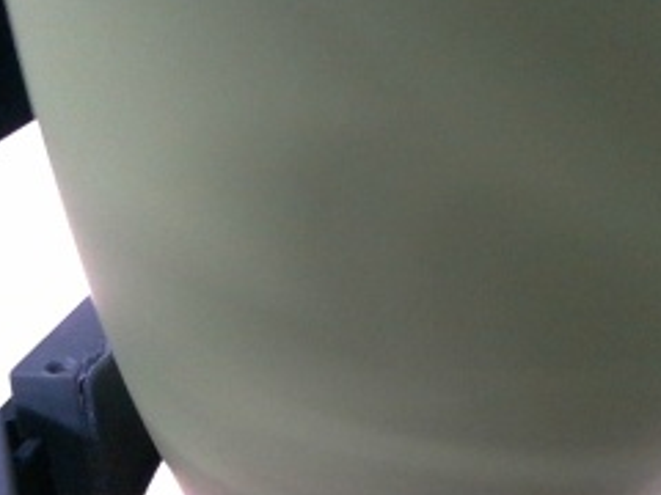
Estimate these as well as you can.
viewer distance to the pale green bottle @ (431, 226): 4.1 centimeters
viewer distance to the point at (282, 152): 4.0 centimeters
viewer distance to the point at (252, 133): 4.0 centimeters
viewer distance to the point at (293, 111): 3.8 centimeters
